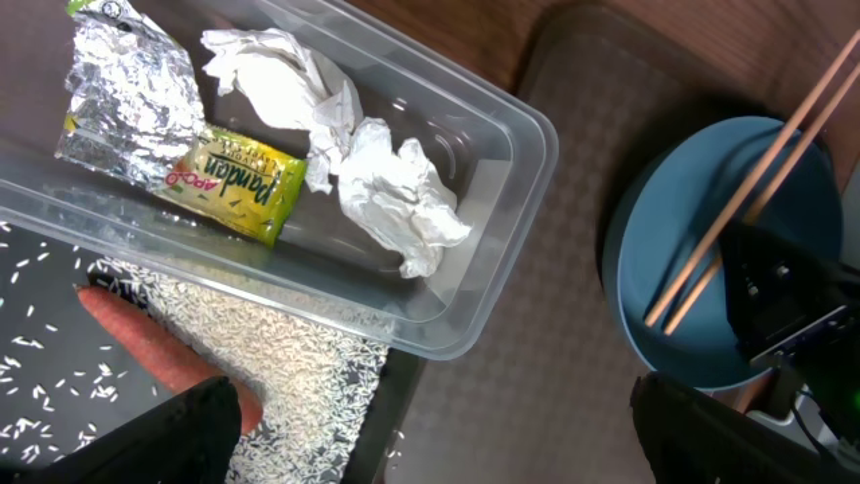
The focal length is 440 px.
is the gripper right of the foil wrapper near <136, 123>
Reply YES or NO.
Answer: YES
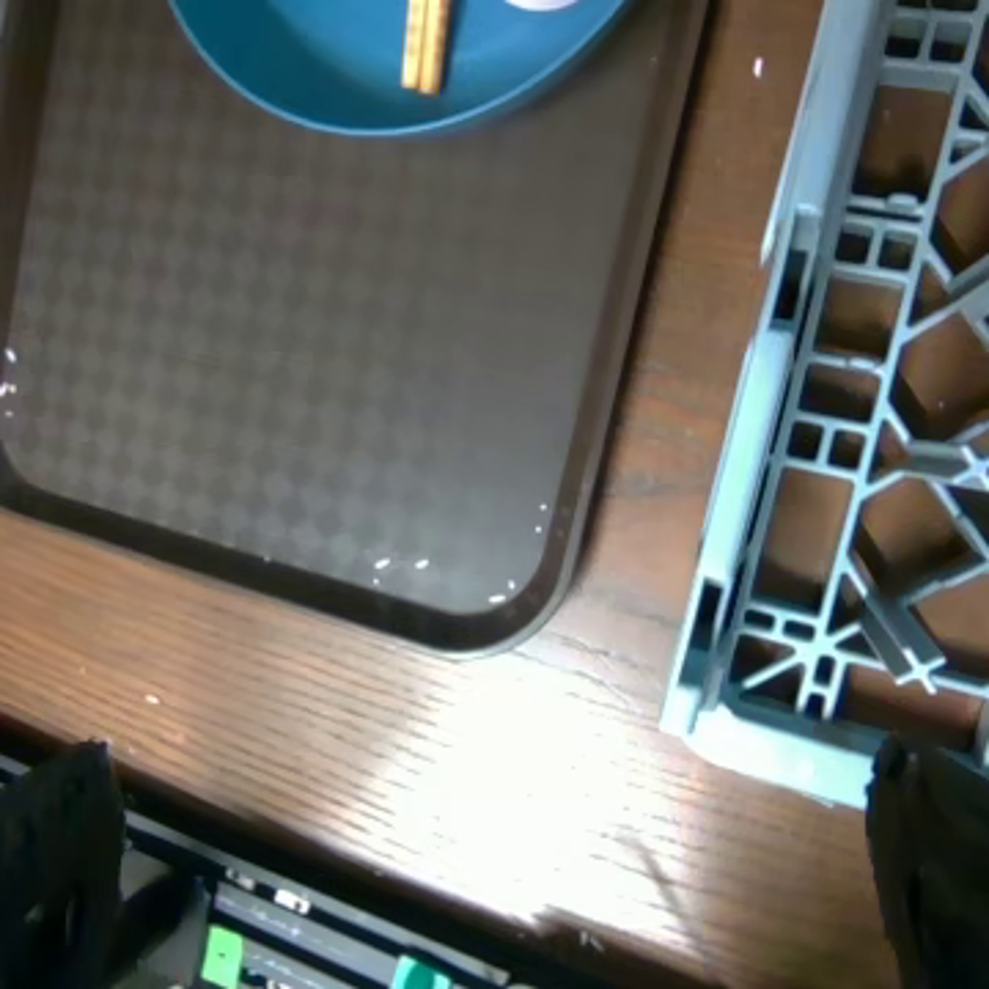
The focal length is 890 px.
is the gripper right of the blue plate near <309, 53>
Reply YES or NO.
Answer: YES
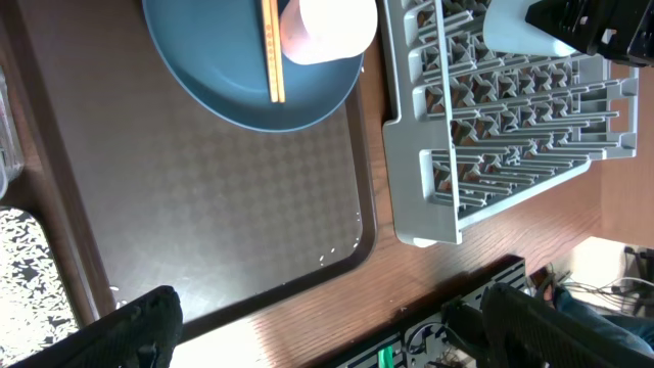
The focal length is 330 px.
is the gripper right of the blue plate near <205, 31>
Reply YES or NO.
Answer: YES
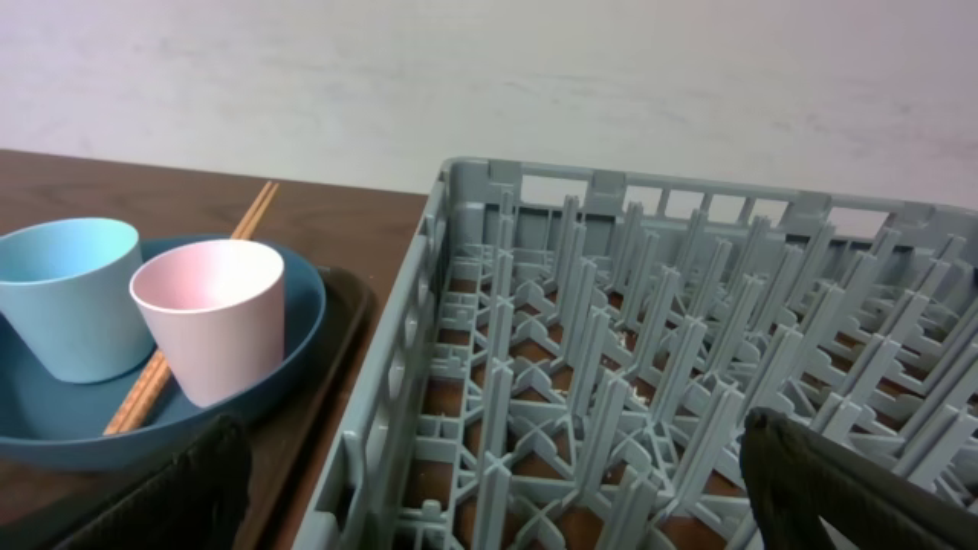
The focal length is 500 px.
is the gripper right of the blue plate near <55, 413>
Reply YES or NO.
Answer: YES
